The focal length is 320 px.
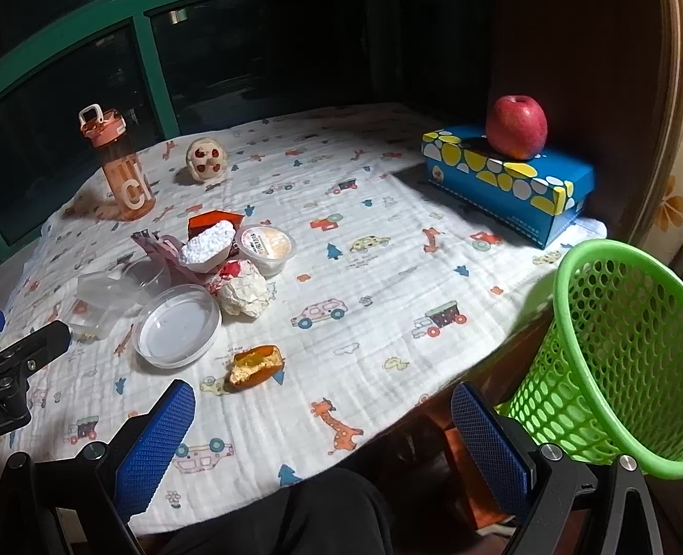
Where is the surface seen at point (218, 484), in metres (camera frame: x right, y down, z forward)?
(-0.089, 0.153, 0.188)

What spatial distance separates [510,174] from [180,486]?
45.5 centimetres

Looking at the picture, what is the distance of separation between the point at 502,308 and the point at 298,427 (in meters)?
0.215

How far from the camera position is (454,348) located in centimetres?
25.9

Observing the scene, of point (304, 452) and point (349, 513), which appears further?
point (349, 513)

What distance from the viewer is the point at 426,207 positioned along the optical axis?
0.427 metres

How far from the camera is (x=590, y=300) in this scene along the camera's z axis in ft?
1.025

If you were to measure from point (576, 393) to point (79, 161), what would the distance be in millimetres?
1001

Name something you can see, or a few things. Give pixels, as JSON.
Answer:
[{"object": "basket", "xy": [631, 358]}]

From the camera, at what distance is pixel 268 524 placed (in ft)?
0.826

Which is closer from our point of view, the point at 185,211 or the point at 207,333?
the point at 207,333

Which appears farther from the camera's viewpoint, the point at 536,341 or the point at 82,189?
the point at 82,189

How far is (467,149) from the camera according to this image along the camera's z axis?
14.63 inches

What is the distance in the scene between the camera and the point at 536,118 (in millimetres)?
298

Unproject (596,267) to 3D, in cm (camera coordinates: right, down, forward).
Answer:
(29.7, -1.6, 28.4)

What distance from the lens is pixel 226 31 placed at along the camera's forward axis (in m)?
0.562

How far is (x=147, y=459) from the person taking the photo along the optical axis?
6.7cm

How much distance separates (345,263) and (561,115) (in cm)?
40.2
